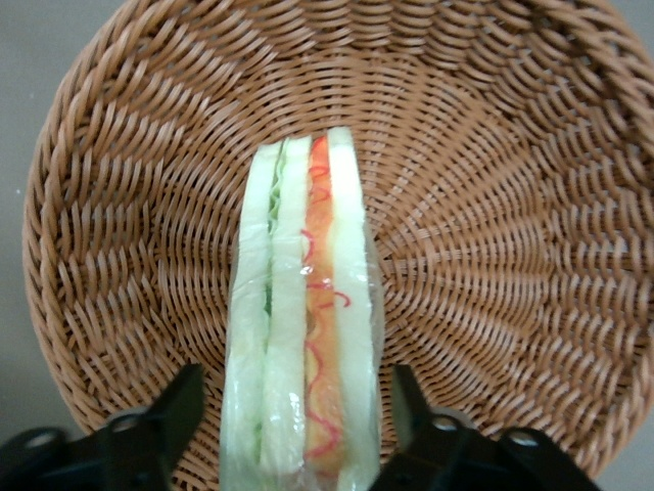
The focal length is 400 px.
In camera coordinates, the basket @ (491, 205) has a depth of 20.5 cm.
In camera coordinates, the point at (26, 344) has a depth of 23.7 cm.
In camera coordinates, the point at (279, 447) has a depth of 11.4 cm.
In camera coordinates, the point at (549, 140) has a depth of 19.4 cm.
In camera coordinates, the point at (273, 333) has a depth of 13.1 cm.
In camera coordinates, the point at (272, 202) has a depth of 16.1 cm.
